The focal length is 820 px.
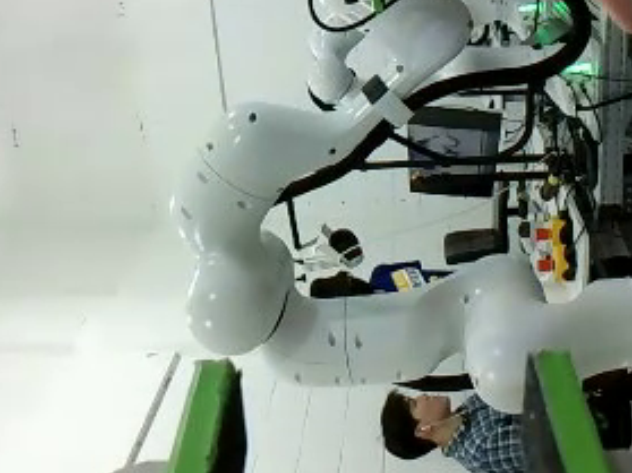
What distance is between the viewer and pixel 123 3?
14.047ft

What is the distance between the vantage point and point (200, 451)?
11.6 cm

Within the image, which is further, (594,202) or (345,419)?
(345,419)

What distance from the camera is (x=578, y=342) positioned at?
884 mm

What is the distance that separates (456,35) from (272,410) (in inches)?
91.48

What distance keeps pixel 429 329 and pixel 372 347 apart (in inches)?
2.79

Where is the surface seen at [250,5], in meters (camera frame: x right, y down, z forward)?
(-0.367, -1.261, 4.337)

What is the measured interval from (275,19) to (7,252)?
6.655 ft

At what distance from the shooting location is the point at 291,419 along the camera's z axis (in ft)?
9.65

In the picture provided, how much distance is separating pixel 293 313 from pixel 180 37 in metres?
3.71

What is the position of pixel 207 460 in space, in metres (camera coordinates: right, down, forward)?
(-0.016, 0.032, 0.113)

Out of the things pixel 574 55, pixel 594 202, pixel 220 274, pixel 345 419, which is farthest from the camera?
pixel 345 419

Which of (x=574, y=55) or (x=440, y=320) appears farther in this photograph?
(x=440, y=320)

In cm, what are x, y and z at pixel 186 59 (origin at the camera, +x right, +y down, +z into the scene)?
(-72.7, -98.0, 444.5)

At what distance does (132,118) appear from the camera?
15.041ft

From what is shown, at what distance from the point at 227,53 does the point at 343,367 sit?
3.72 meters

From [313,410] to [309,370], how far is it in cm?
208.9

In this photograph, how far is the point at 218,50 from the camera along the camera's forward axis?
4430mm

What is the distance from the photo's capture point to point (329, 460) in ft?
9.01

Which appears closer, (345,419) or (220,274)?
(220,274)

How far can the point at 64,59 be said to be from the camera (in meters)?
4.41

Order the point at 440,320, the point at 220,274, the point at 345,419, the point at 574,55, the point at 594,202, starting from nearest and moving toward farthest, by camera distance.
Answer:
the point at 574,55 → the point at 220,274 → the point at 440,320 → the point at 594,202 → the point at 345,419

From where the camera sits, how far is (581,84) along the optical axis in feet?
6.29
